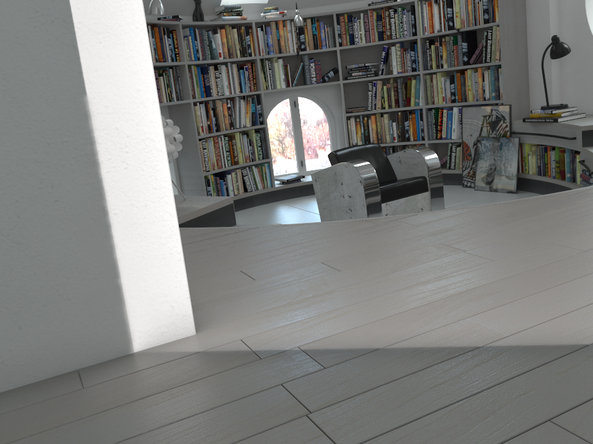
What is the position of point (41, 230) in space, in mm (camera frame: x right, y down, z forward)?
(-573, 19, 1291)

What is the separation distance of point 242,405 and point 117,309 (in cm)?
44

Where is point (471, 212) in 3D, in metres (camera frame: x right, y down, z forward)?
(0.72, -0.04, 2.39)

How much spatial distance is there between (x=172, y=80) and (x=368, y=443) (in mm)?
5218

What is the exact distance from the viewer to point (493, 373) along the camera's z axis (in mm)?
1150

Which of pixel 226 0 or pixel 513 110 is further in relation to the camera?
pixel 226 0

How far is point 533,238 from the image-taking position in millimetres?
1951

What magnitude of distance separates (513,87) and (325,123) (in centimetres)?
2850

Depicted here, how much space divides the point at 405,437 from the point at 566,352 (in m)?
0.43

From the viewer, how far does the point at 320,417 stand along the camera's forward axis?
1.07 metres

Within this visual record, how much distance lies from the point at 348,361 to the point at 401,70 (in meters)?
5.68

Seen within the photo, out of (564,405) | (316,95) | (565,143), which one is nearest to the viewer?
(564,405)

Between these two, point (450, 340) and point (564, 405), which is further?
point (450, 340)

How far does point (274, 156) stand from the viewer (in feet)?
109

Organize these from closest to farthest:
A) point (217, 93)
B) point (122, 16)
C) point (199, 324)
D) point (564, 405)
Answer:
point (564, 405)
point (122, 16)
point (199, 324)
point (217, 93)

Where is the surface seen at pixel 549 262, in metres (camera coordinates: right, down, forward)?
(0.74, 0.12, 1.72)

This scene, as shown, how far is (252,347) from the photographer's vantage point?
4.55 ft

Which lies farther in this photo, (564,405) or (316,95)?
(316,95)

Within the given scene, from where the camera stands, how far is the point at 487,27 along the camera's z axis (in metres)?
5.84

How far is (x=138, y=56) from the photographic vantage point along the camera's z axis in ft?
4.35

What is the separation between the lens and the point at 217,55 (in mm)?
6073

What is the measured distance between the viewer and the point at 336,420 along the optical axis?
1053mm

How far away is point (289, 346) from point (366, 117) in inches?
219
